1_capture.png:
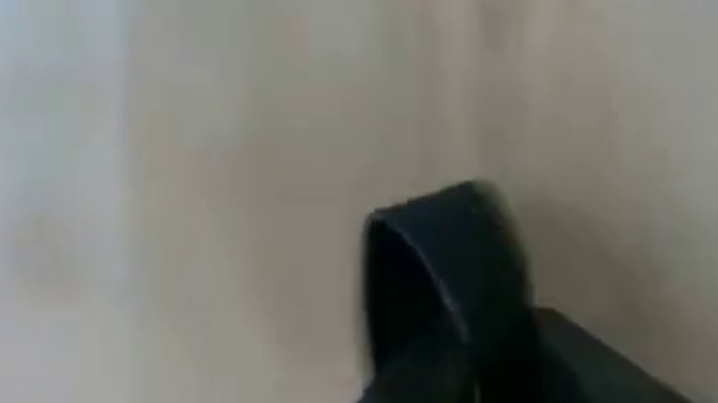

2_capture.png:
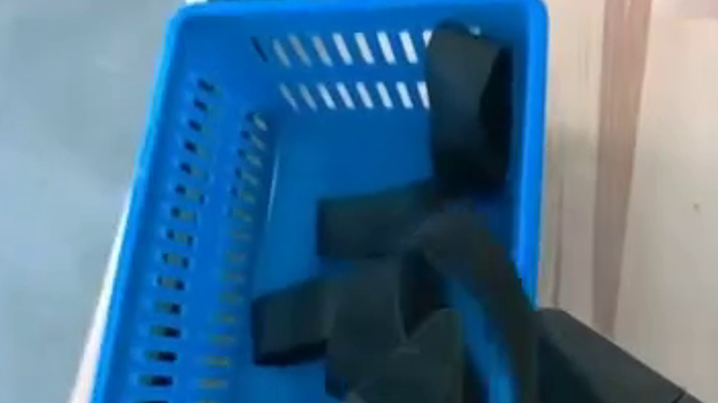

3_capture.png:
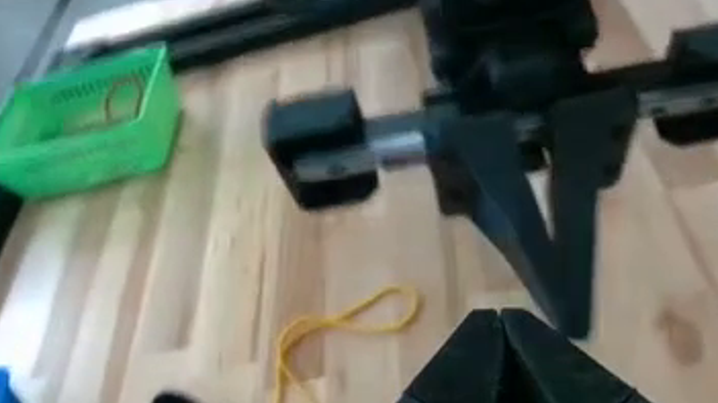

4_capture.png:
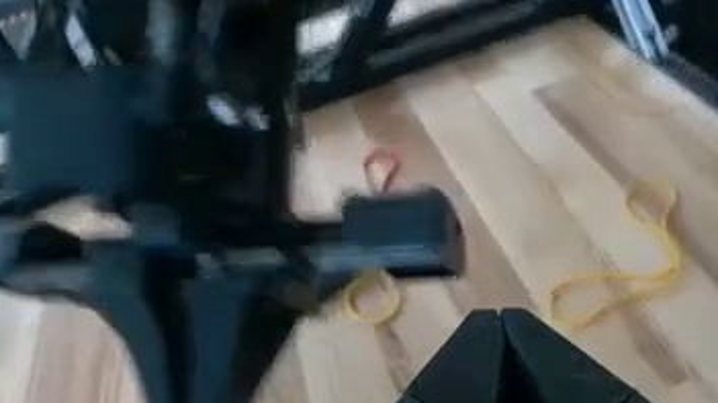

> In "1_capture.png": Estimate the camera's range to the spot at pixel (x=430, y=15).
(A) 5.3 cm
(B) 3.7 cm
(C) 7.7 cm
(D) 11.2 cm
D
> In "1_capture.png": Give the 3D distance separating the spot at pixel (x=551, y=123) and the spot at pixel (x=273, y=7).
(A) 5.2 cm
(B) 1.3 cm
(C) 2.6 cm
A
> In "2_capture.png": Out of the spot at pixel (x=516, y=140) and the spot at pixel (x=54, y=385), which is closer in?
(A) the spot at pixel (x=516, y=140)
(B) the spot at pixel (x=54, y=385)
A
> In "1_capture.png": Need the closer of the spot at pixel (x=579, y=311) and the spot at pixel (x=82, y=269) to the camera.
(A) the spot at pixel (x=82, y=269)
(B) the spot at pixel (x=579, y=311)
B
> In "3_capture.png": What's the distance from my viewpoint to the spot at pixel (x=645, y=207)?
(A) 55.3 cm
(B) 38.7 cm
B
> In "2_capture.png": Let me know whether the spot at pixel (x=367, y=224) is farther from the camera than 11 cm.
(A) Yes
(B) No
A
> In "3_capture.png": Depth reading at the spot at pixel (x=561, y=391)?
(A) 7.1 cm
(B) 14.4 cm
A
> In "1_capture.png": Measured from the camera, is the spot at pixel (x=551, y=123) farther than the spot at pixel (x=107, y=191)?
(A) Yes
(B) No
B
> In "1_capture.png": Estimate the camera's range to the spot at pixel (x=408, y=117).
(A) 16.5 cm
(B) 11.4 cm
B
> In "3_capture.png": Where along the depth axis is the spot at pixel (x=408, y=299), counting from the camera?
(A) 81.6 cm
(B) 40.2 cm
B
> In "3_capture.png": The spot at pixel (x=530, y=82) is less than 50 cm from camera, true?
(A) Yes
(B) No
A
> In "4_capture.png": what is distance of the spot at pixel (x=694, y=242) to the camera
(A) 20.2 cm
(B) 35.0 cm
B
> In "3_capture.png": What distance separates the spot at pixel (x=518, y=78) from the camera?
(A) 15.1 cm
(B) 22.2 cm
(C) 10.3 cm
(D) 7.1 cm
B
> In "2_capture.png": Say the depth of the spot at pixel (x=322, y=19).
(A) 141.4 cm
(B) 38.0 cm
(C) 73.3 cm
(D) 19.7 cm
D
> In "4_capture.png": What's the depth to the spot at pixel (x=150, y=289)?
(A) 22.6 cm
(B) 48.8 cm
A
